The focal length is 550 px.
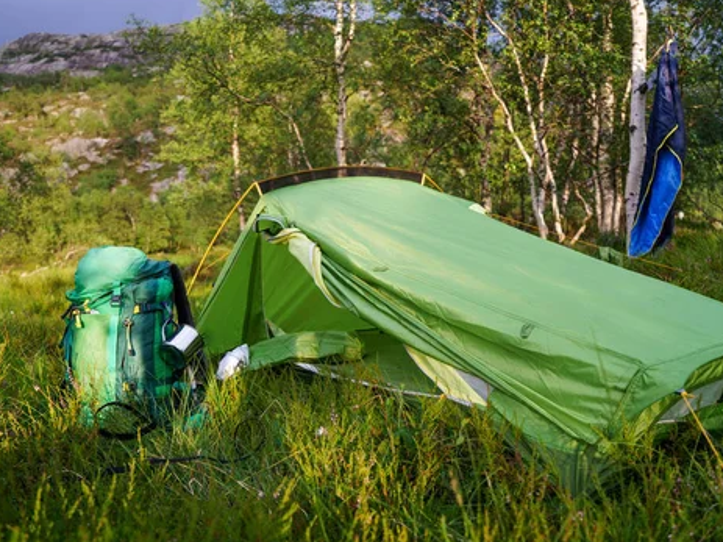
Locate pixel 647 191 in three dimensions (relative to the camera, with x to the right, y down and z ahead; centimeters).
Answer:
(345, -96, 663)

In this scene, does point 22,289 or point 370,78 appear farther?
point 370,78

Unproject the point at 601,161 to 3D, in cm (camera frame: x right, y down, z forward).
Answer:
(603, -274, 1379)

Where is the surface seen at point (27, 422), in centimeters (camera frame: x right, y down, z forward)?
(-157, 71, 263)

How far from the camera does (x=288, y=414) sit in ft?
9.00

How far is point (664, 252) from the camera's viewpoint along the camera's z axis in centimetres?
625

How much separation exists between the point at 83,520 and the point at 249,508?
18.1 inches

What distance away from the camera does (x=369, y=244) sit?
125 inches

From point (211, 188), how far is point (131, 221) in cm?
3001

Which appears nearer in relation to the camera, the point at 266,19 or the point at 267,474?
the point at 267,474

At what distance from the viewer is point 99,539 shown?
1.38 metres

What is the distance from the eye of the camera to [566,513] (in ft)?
6.05

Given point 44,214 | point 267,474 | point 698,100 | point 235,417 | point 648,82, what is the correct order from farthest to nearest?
point 44,214
point 698,100
point 648,82
point 235,417
point 267,474

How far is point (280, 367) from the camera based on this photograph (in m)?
3.70

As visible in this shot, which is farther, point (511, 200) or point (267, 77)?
point (511, 200)

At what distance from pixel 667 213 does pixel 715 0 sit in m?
4.80

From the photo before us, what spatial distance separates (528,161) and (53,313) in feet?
26.5

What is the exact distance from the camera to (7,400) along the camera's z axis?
9.94 ft

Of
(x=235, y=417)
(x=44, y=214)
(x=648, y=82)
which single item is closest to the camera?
(x=235, y=417)

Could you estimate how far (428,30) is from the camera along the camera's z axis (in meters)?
12.7

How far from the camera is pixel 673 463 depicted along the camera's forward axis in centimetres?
226

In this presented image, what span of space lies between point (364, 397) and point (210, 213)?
3354cm

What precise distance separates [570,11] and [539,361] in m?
9.75
